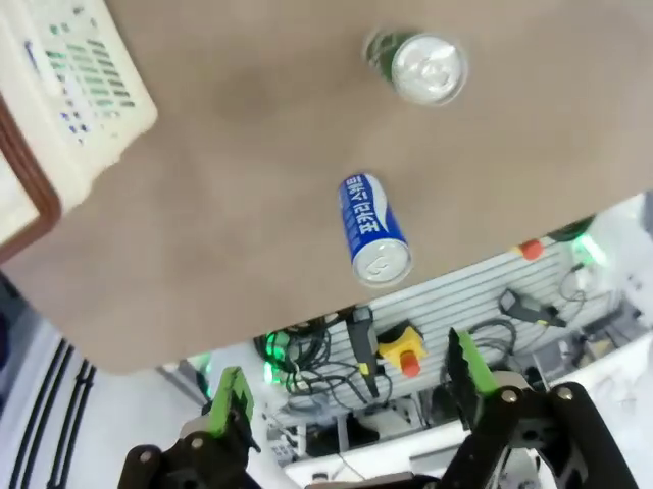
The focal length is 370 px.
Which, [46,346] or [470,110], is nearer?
[470,110]

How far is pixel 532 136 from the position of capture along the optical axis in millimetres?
381

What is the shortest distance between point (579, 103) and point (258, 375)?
0.70 meters

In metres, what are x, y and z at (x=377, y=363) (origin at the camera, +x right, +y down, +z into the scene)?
(0.107, 0.238, 0.762)

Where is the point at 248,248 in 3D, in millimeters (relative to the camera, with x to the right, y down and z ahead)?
(-97, -5, 449)

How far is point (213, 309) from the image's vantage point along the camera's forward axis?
505 mm

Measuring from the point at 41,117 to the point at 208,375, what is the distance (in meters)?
0.64

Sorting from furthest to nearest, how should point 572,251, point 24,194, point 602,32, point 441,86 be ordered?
point 572,251 → point 602,32 → point 441,86 → point 24,194

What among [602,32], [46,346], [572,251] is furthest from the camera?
[46,346]

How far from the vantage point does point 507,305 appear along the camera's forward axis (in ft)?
2.33

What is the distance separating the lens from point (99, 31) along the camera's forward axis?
0.25 metres

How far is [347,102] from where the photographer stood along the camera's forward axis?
1.157ft

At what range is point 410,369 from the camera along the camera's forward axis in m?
0.70

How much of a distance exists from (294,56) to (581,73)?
337 millimetres

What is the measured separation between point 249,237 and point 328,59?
0.740 feet

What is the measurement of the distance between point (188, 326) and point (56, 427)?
2.598ft

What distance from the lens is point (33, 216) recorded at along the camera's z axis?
0.573ft

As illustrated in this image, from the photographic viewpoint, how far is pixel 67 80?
0.20m

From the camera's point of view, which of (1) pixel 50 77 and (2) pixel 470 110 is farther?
(2) pixel 470 110

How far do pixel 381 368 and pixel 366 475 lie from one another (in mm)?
497

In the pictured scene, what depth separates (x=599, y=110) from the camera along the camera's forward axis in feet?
1.18

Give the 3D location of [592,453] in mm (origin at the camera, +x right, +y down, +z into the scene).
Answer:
(66, 51, 65)

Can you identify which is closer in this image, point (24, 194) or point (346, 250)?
point (24, 194)
